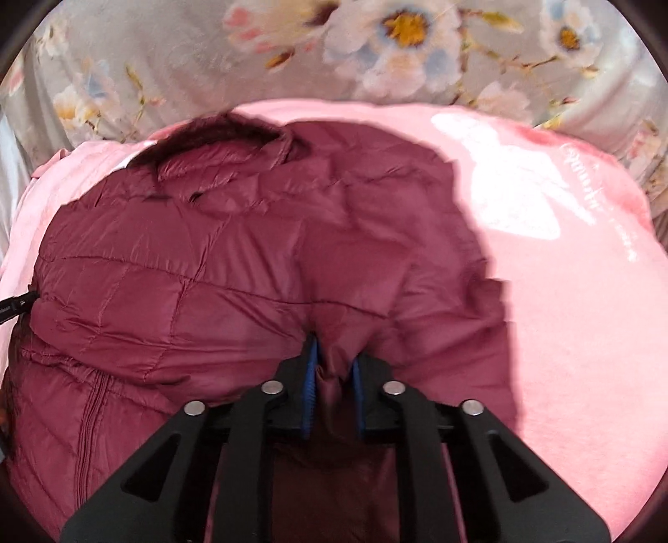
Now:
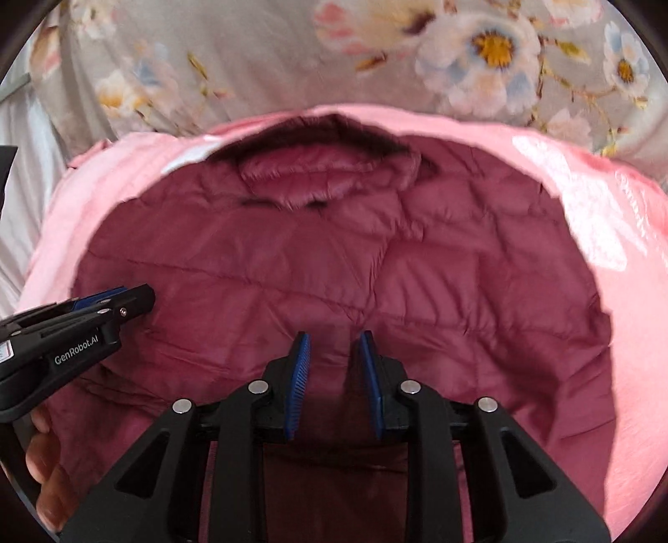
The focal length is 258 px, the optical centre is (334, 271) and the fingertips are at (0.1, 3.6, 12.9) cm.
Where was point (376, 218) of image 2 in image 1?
[232, 200]
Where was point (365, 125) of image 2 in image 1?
[250, 118]
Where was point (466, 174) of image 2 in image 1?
[341, 150]
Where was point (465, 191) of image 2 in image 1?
[324, 165]
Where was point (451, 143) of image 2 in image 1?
[336, 123]
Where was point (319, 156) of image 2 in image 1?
[217, 153]
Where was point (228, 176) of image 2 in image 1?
[145, 178]
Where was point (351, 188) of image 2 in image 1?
[230, 177]
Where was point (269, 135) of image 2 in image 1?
[178, 137]
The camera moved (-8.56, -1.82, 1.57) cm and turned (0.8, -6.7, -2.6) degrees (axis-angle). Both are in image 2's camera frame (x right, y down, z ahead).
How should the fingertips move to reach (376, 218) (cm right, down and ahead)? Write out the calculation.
Match in image 1: (232, 200)
Lens distortion: too large to triangulate
Depth ≈ 18.0 cm
Right of the camera ≈ 3.1 cm
Down from the camera ≈ -3.8 cm
Offset = (right, down, depth) − fingertips = (3.1, -3.8, 18.0) − (0.1, 3.6, 12.9) = (3.0, -7.4, 5.1) cm
If I closed now, would that point be between the fingertips? no
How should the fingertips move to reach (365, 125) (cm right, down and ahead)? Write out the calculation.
Match in image 1: (250, 118)
Lens distortion: too large to triangulate
Depth ≈ 23.1 cm
Right of the camera ≈ 3.2 cm
Down from the camera ≈ -14.9 cm
Offset = (right, down, depth) − fingertips = (3.2, -14.9, 23.1) − (0.1, 3.6, 12.9) = (3.1, -18.5, 10.2) cm
If I closed now, would that point be between the fingertips? no
